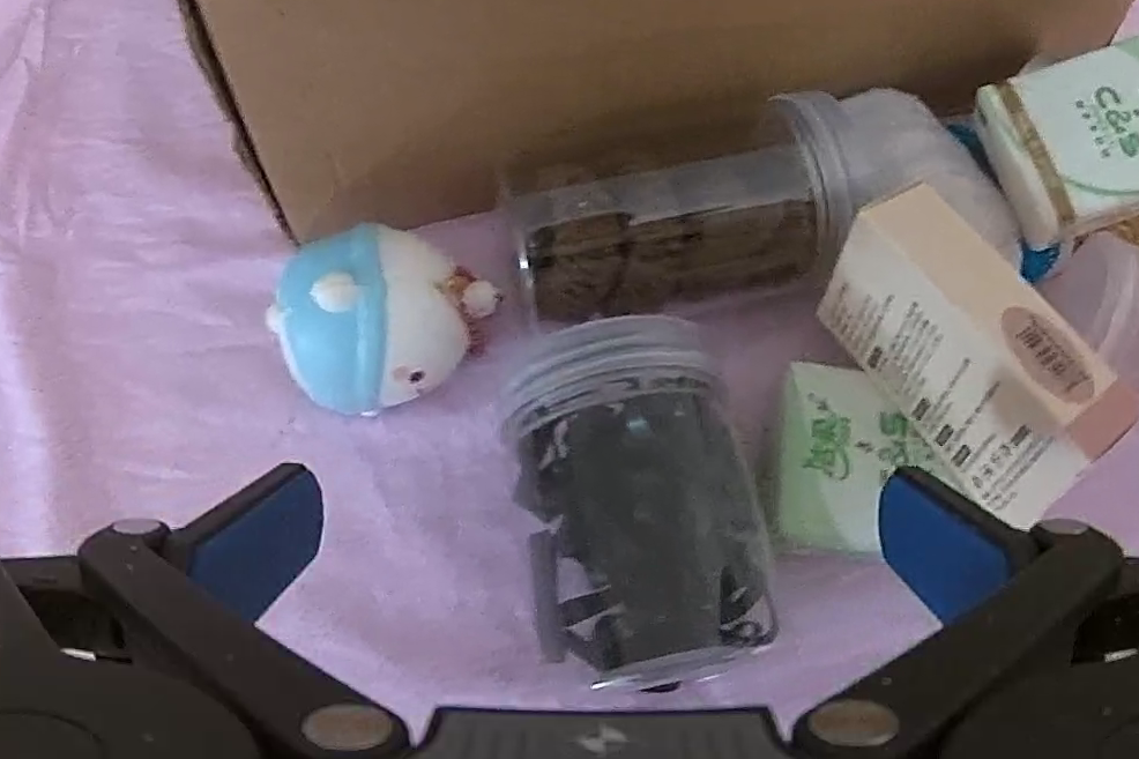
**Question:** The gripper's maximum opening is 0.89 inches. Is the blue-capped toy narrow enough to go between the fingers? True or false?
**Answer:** False

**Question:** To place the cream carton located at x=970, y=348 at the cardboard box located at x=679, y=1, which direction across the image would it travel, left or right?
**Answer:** Left

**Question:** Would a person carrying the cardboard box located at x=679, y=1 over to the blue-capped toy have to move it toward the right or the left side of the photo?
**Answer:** Left

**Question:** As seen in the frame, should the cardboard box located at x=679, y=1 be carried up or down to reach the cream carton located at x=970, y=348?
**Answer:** Down

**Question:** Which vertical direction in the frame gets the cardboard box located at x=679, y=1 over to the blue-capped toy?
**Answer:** Down

